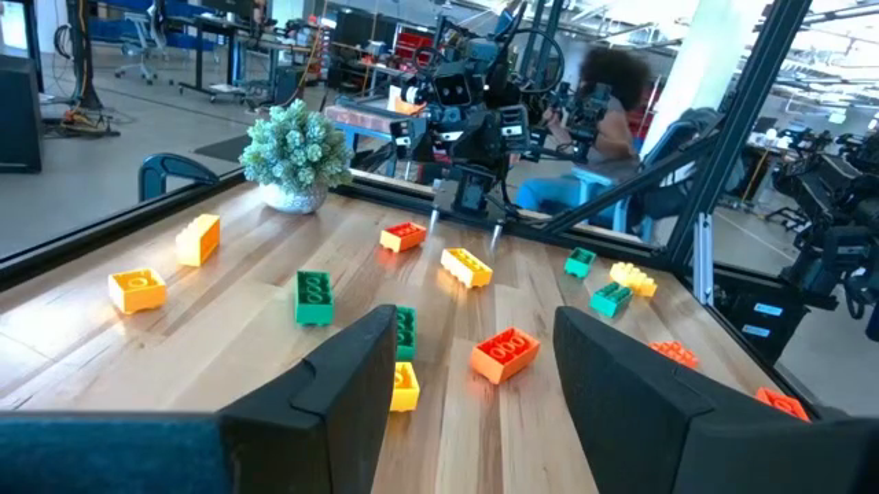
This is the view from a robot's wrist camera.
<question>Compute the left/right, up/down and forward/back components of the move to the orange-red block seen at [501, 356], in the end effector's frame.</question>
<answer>Right: 4.1 cm / down: 16.5 cm / forward: 24.1 cm.</answer>
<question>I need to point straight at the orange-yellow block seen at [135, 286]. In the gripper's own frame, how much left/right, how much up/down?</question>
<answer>Left: 26.5 cm / down: 9.6 cm.</answer>
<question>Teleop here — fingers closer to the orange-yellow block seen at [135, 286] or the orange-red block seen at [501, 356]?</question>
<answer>The orange-red block.</answer>
